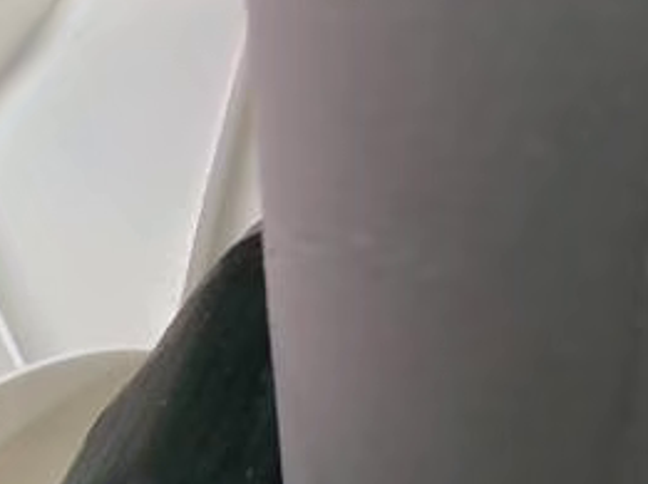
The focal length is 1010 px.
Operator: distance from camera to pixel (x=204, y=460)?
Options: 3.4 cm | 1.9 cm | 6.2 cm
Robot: 6.2 cm
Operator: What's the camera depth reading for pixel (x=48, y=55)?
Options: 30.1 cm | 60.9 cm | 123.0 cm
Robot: 30.1 cm
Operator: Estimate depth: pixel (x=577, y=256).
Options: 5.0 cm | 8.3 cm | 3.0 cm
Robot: 5.0 cm
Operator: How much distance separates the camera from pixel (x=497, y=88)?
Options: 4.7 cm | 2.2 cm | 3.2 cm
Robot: 4.7 cm
